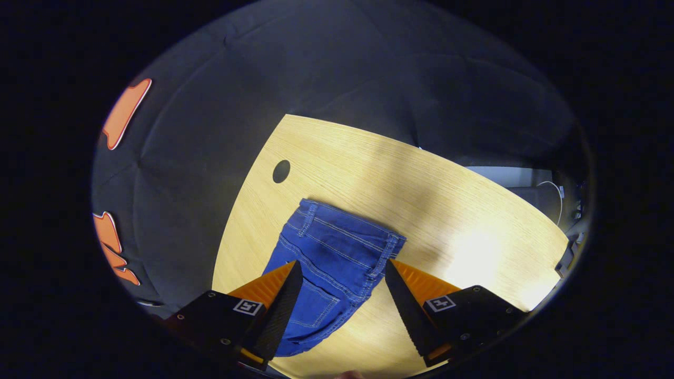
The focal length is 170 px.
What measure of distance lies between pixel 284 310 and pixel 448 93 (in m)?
0.669

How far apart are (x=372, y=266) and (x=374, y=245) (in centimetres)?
3.1

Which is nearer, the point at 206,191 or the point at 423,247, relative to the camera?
the point at 423,247

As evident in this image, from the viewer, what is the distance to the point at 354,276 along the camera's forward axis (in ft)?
0.632

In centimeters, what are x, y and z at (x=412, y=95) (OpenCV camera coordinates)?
(24.5, -36.9, 42.6)

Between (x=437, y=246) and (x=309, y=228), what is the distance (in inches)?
7.13

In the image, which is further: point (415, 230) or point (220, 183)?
point (220, 183)

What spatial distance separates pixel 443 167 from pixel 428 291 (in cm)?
17.6

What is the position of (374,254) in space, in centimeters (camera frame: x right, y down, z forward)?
(4.5, 8.5, 19.2)

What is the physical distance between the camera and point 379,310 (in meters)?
0.166

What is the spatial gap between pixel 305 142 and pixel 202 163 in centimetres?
25.3

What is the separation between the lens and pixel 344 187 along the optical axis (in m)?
0.257

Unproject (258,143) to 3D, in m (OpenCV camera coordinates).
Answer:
(-0.221, -0.158, 0.411)

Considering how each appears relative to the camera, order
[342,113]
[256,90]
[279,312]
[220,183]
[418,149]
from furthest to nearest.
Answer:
1. [342,113]
2. [220,183]
3. [256,90]
4. [418,149]
5. [279,312]

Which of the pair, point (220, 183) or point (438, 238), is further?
point (220, 183)

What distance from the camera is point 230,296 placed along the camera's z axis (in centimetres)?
6.3

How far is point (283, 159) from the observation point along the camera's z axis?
0.363 m

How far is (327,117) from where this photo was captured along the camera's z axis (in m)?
0.478

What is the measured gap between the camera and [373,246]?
0.197 meters

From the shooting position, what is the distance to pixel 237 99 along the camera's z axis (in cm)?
28.2

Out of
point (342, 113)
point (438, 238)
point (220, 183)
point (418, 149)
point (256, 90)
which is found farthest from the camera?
point (342, 113)

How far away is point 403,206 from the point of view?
20.3 centimetres

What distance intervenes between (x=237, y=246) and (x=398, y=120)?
0.697m
